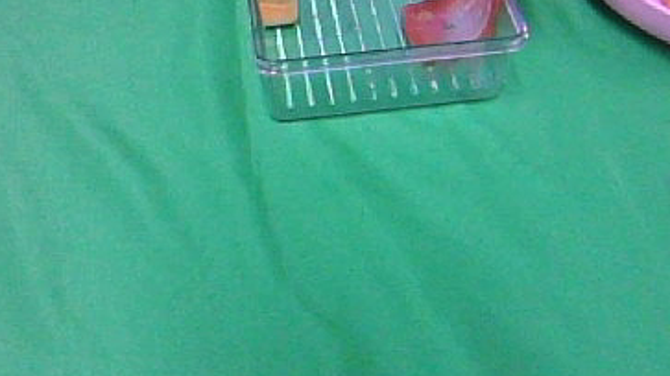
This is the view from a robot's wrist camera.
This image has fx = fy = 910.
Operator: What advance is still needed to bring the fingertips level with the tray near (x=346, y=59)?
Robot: Roughly 31.3 centimetres
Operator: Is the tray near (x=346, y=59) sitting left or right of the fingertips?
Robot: Right
